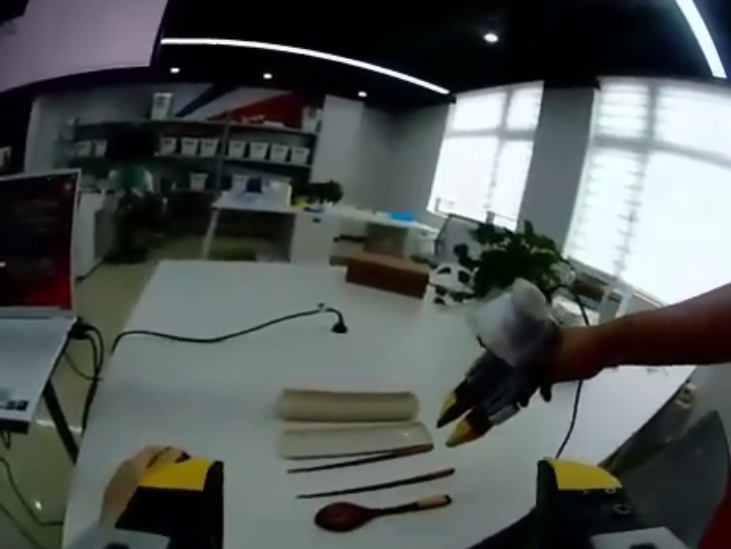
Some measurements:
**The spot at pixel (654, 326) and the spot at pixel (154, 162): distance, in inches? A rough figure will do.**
around 242 inches

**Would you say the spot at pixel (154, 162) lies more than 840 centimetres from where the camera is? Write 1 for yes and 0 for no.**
0

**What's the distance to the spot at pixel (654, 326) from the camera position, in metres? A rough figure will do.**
around 0.25 metres

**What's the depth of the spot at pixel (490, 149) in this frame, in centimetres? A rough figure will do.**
around 373 centimetres

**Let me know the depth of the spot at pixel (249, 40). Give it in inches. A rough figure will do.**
around 124 inches

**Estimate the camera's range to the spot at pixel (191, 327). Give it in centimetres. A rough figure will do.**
around 71 centimetres

